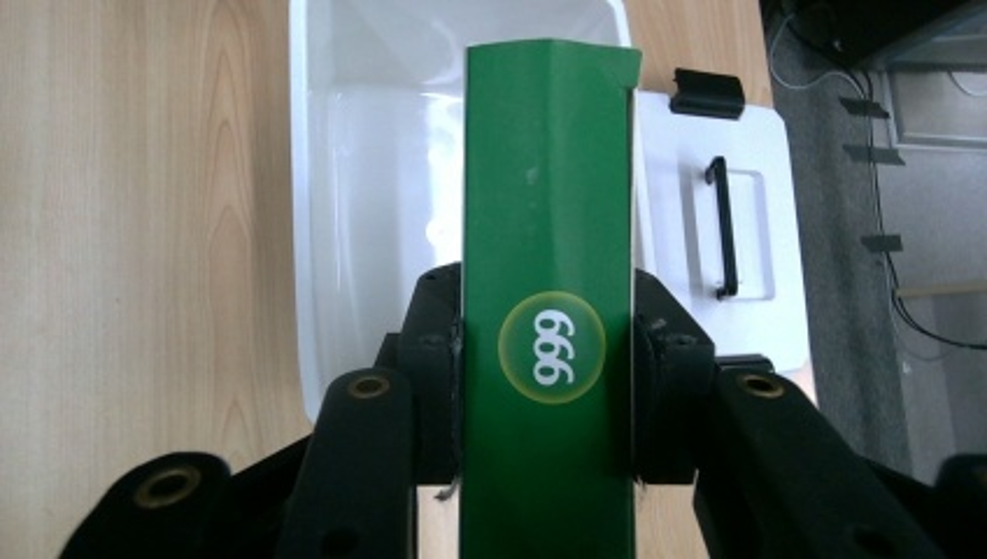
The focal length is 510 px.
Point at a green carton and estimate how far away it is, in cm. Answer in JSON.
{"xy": [545, 506], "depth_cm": 8.2}
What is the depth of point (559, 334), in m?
0.083
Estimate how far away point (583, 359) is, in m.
0.083
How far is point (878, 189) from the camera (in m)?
1.377
